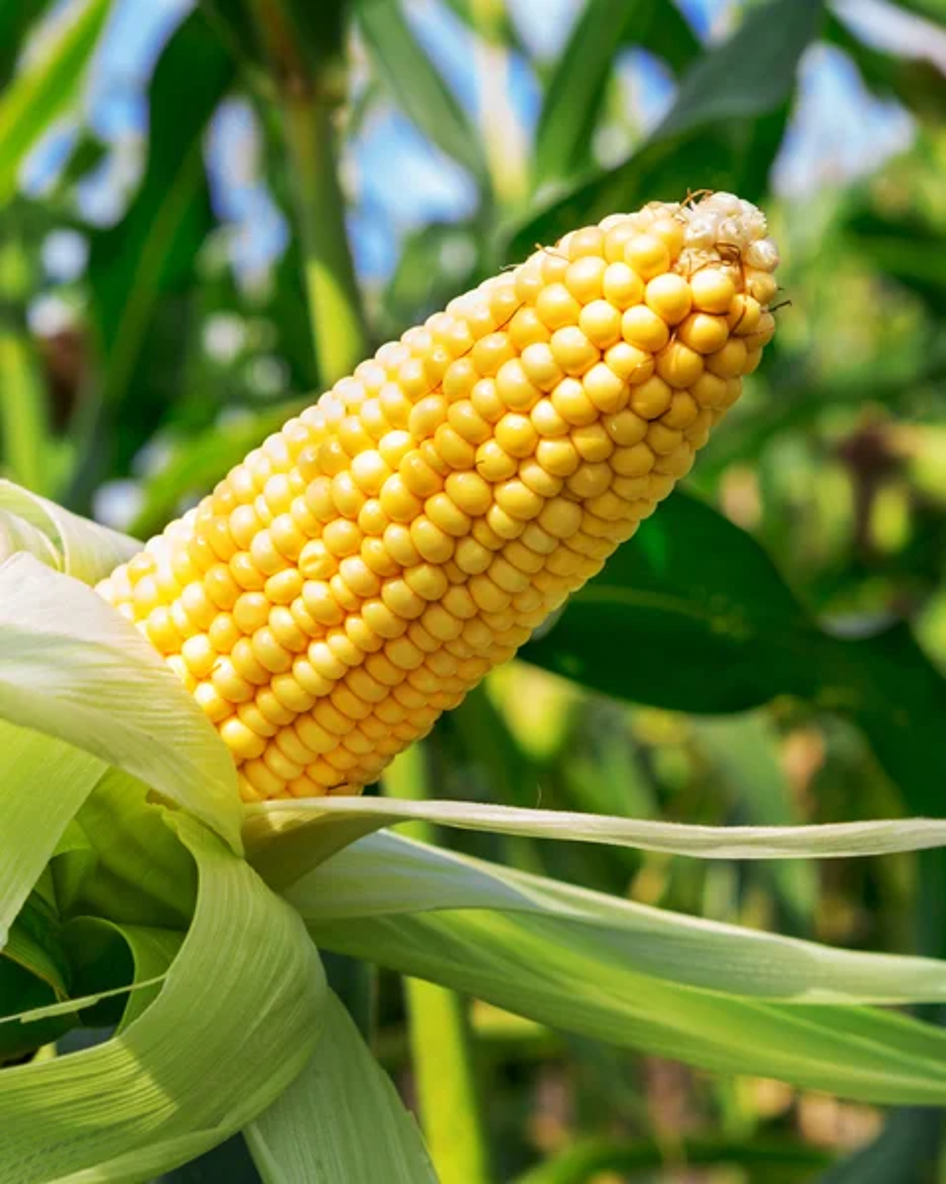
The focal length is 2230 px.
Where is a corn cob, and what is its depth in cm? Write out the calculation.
Position in the image: (455, 496)
Opposite edges: (206, 709), (763, 223)
Apparent size = sqrt((763 - 206)**2 + (709 - 223)**2) = 739 px
Actual size ~ 14.5 cm
Depth = focal length * actual size / apparent size = 2230 * 14.5 / 739 = 43.8 cm
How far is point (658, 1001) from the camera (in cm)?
48.8
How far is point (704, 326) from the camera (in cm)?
40.6
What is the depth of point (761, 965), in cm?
48.7
